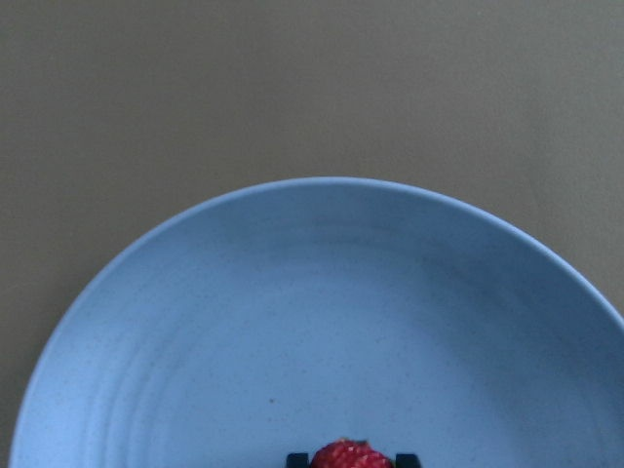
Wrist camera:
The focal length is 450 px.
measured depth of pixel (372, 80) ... 17.7cm
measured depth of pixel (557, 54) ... 16.9cm
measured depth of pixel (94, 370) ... 16.1cm
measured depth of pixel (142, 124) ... 18.8cm
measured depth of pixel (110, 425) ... 16.5cm
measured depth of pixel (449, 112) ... 17.4cm
